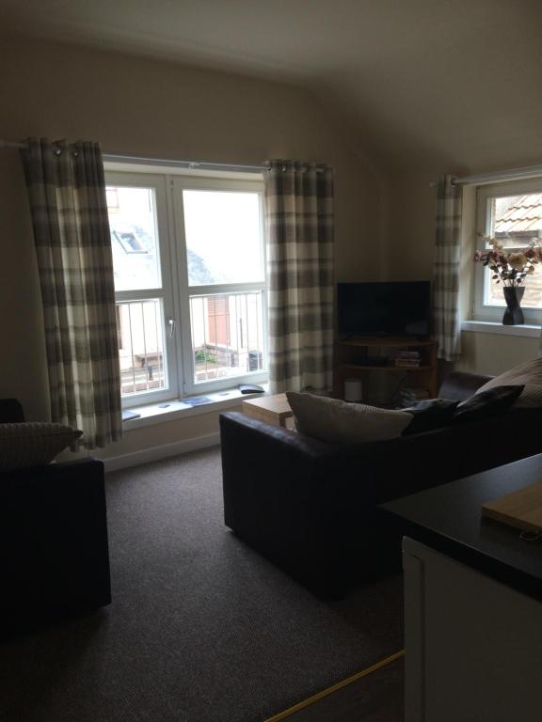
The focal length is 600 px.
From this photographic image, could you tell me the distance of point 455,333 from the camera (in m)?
4.75

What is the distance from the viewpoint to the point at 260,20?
11.1 feet

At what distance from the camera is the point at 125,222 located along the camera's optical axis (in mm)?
4262

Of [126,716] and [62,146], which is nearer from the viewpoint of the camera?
[126,716]

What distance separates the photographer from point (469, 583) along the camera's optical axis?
3.64 ft

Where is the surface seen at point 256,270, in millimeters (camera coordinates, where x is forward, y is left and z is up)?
(5016, 122, 763)

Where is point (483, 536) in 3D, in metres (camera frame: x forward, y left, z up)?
(1.11, -0.39, -0.32)

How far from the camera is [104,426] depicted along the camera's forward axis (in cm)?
378

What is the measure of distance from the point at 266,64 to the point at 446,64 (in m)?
1.20

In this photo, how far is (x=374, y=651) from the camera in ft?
6.98

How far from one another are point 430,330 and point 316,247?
3.89ft

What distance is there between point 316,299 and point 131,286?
1447 millimetres

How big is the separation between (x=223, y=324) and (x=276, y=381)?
668 millimetres

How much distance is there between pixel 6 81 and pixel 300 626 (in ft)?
10.6

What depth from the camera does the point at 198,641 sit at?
2.24 metres

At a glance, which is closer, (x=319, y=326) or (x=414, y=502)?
(x=414, y=502)

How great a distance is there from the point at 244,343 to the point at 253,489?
7.96ft

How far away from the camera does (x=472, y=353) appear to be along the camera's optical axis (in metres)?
4.80

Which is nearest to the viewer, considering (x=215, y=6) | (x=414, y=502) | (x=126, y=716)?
(x=414, y=502)

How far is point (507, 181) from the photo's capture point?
450cm

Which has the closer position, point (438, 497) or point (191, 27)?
point (438, 497)

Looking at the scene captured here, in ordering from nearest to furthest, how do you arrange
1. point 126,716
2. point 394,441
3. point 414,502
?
point 414,502 → point 126,716 → point 394,441

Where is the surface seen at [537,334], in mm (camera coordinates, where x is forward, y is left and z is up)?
(4301, -1921, 193)
